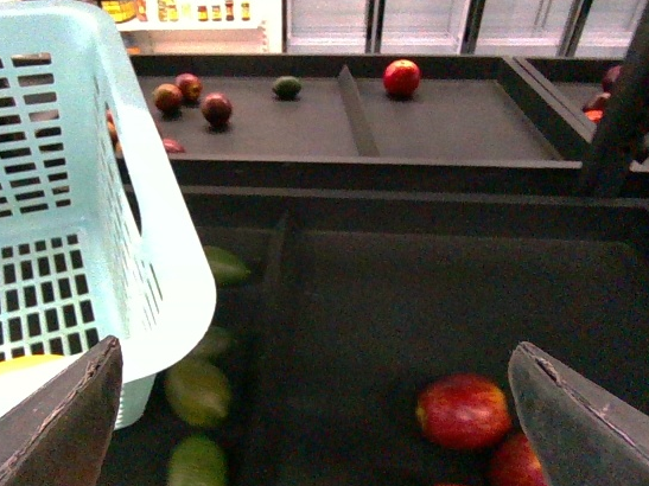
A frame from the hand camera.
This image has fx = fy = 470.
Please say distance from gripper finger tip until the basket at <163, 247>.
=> 12.7cm
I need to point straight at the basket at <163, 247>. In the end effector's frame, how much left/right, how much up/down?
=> 5.9cm to the left and 3.4cm down
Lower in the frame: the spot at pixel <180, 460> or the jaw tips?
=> the spot at pixel <180, 460>
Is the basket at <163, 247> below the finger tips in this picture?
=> no
